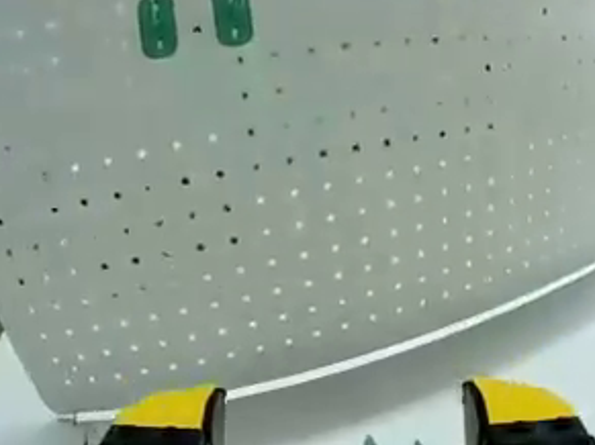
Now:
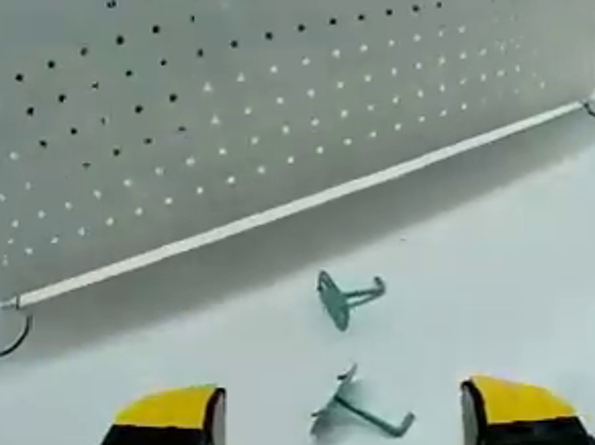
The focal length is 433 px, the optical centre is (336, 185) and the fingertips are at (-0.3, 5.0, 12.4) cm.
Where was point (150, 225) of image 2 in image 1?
[202, 351]
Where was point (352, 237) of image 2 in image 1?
[398, 396]
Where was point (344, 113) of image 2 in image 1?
[395, 267]
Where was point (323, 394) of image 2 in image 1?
out of view
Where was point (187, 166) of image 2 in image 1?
[242, 302]
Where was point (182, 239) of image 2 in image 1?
[233, 367]
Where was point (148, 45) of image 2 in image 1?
[211, 189]
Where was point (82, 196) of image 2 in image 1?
[138, 317]
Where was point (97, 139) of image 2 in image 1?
[155, 267]
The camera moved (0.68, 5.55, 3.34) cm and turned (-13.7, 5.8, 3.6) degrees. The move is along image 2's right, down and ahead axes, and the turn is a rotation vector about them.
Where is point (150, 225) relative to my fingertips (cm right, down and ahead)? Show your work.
Match in image 1: (202, 351)
Lens distortion: too large to triangulate
Estimated depth ≈ 32.0 cm
Right of the camera ≈ -14.7 cm
Down from the camera ≈ 3.2 cm
From the fingertips = (right, down, depth) − fingertips = (-14.7, 3.2, 32.0) − (-0.3, 5.0, 12.4) = (-14.4, -1.8, 19.6) cm
Would closing now pinch that exact spot? no
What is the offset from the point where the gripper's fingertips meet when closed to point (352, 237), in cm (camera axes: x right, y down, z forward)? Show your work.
Match in image 1: (398, 396)
Lens distortion: too large to triangulate
Estimated depth ≈ 33.4 cm
Right of the camera = (x − centre x) × depth ÷ focal length = (352 − 336) × 33.4 ÷ 433 = 1.2 cm
Down from the camera = (y − centre y) × depth ÷ focal length = (237 − 185) × 33.4 ÷ 433 = 4.0 cm
From the fingertips = (right, down, depth) − fingertips = (1.2, 4.0, 33.4) − (-0.3, 5.0, 12.4) = (1.5, -1.0, 21.0) cm
Would closing now pinch that exact spot? no
